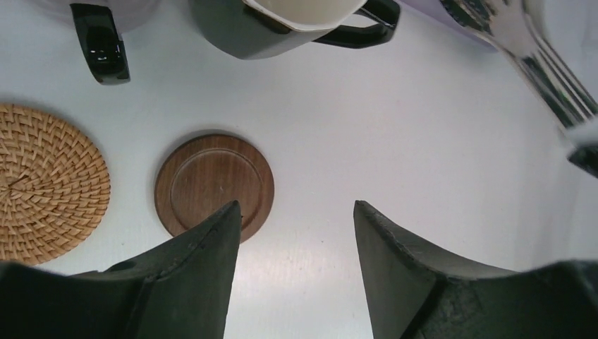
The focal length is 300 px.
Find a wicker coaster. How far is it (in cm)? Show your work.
Location: (55, 180)
Opposite edges: (55, 117), (55, 257)
Apparent size = 257 − 117 = 140 px
Real size ≈ 8.8 cm
Depth = focal length × real size / apparent size = 300 × 8.8 / 140 = 18.9 cm
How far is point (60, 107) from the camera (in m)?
0.188
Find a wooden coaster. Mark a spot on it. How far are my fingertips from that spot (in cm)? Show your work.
Where the fingertips would meet: pixel (297, 206), depth ≈ 14.9 cm
Wooden coaster: pixel (214, 172), depth ≈ 22.8 cm
Ahead = object depth − fingertip depth = 22.8 − 14.9 = 7.9 cm
Right of the fingertips ≈ -6.3 cm
Down from the fingertips ≈ -1.6 cm
Distance = √(ahead² + right² + down²) = √(7.9² + (-6.3)² + (-1.6)²) = 10.2 cm
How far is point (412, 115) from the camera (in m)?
0.312
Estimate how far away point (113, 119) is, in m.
0.201
